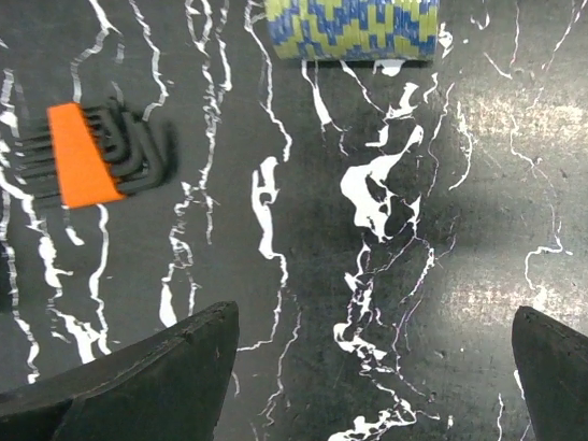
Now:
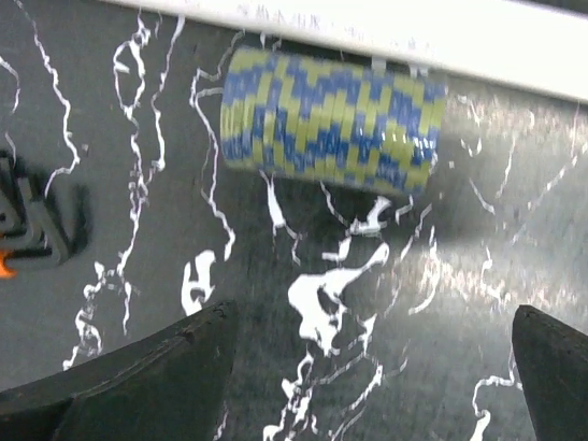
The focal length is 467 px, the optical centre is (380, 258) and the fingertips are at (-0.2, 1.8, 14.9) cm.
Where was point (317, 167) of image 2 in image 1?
[346, 34]
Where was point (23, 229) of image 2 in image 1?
[128, 154]
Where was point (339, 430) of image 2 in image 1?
[402, 320]
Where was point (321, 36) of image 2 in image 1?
out of view
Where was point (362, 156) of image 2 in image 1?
[380, 13]
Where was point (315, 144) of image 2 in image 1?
[340, 9]
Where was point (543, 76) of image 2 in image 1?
out of view
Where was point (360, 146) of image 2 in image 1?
[377, 3]
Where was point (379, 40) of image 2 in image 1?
out of view
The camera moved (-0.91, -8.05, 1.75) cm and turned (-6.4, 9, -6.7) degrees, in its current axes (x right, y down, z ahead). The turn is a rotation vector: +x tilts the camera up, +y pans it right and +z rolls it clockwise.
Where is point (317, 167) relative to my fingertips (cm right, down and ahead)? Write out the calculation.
Same point in image 1: (346, 34)
Lens distortion: small
Corrected for the turn = (346, 34) rotated by (6.4, -9, 6.7) degrees = (298, -47)
Disparity in y = -47 − 167 = -214 px
Pixels from centre = -47 − 258 = -305 px
Depth = (focal length × move down − pixels from centre × move ahead) / disparity = (467 × (-8.05) − (-305) × 1.75) / (-214) = (-3759.35 − (-533.75)) / (-214) = -3225.6 / (-214) = 15.1 cm
Right of the camera = (x − centre x) × depth / focal length = (317 − 380) × 15.1 / 467 = -2.0 cm
Down from the camera = (y − centre y) × depth / focal length = (167 − 258) × 15.1 / 467 = -2.9 cm
From the fingertips = (right, down, depth) − fingertips = (-2.0, -2.9, 15.1) − (-0.2, 1.8, 14.9) = (-1.8, -4.7, 0.2) cm
Between the fingers? no
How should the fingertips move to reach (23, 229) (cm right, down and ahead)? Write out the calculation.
Same point in image 1: (128, 154)
Lens distortion: small
Corrected for the turn = (128, 154) rotated by (6.4, -9, 6.7) degrees = (31, 45)
Disparity in y = 45 − 229 = -184 px
Pixels from centre = 45 − 258 = -213 px
Depth = (focal length × move down − pixels from centre × move ahead) / disparity = (467 × (-8.05) − (-213) × 1.75) / (-184) = (-3759.35 − (-372.75)) / (-184) = -3386.6 / (-184) = 18.4 cm
Right of the camera ≈ -14.3 cm
Down from the camera ≈ -1.2 cm
From the fingertips = (right, down, depth) − fingertips = (-14.3, -1.2, 18.4) − (-0.2, 1.8, 14.9) = (-14.1, -3.0, 3.5) cm
Between the fingers? no
